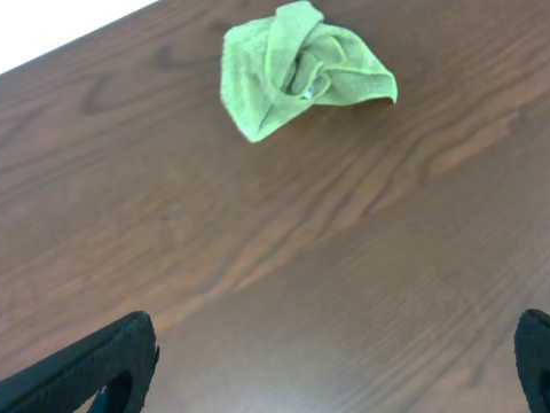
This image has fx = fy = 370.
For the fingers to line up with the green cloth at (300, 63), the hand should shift 0.029m left.
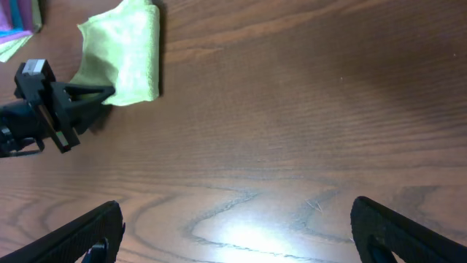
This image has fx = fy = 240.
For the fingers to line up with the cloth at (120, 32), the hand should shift 0.165m left.
